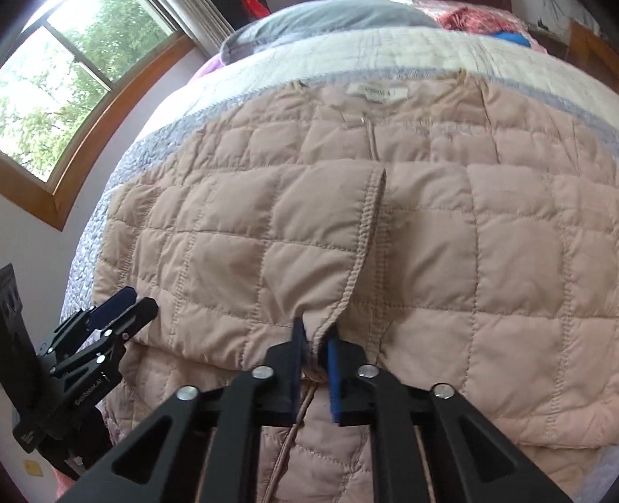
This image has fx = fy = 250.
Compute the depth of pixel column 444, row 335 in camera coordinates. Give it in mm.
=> 101 millimetres
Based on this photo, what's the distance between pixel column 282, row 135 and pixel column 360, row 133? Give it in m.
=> 0.070 metres
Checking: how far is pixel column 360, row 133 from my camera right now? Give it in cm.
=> 18.8 centimetres
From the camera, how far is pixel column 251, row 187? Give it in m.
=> 0.162 metres
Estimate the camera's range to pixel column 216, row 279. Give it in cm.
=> 15.3 centimetres
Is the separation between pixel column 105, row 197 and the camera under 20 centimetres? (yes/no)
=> No
